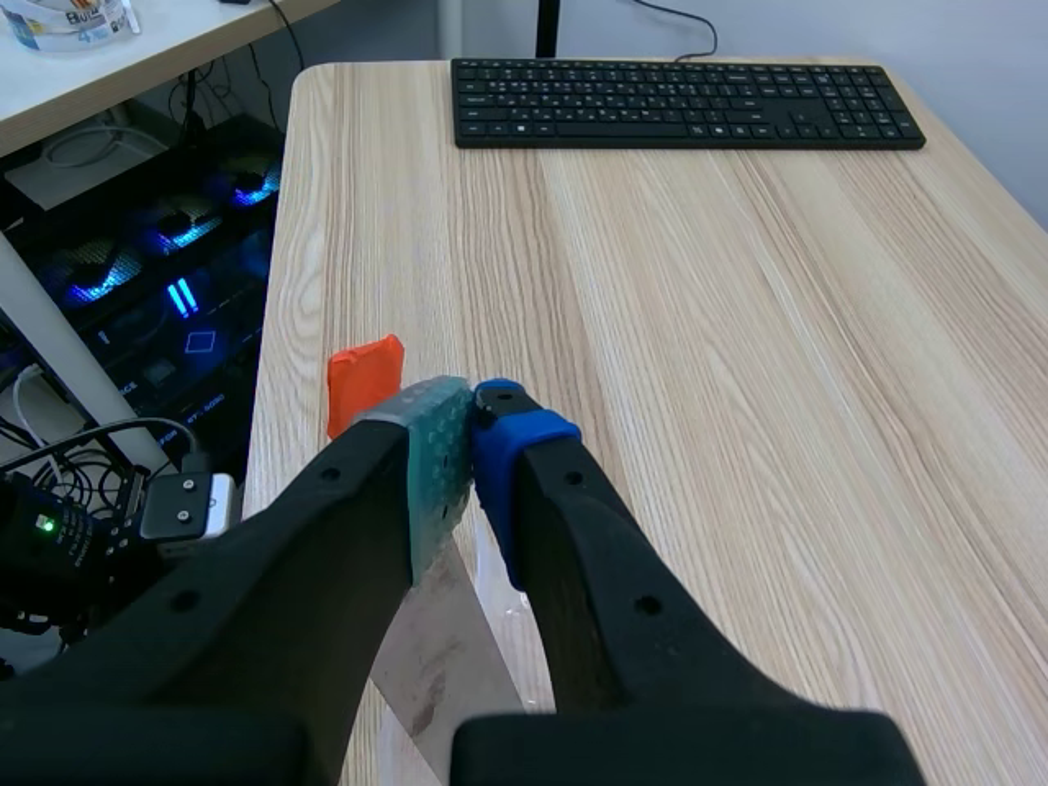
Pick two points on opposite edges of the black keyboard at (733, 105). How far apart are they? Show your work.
Physical size ~ 40.5 cm
Endpoints: (453, 102), (905, 107)
Size in the image = sqrt((905 - 453)**2 + (107 - 102)**2) = 452 px
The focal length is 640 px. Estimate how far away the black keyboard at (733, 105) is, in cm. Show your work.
Depth = focal length * physical size / size in the image = 640 * 40.5 / 452 = 57.3 cm
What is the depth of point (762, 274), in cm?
45.3
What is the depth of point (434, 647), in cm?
20.7
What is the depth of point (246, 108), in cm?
111.4
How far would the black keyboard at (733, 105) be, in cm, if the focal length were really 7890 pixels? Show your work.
Depth = focal length * physical size / size in the image = 7890 * 40.5 / 452 = 707.0 cm
